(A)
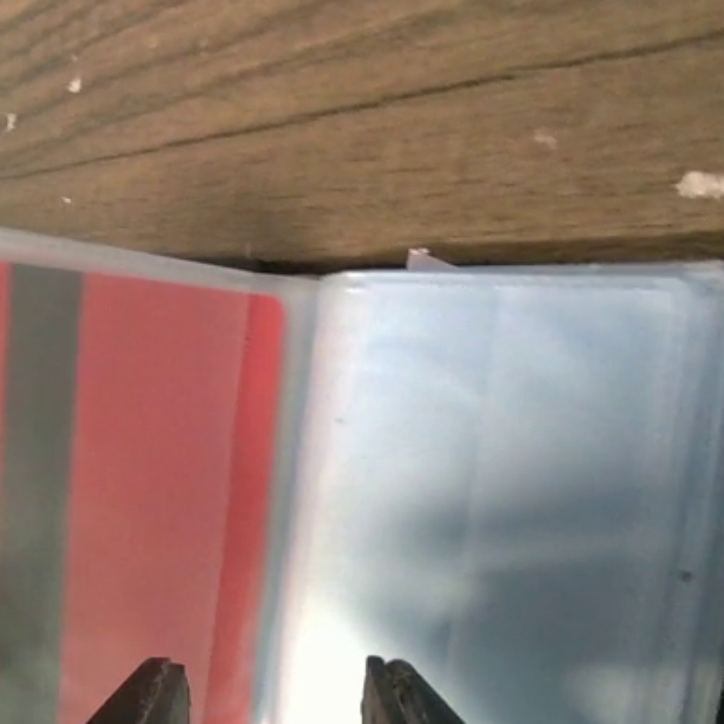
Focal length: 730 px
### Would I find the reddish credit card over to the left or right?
left

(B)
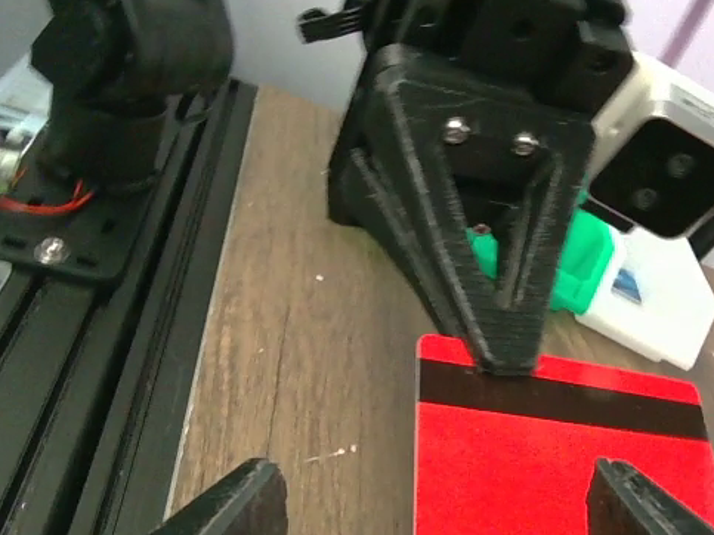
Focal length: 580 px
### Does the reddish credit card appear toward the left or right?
right

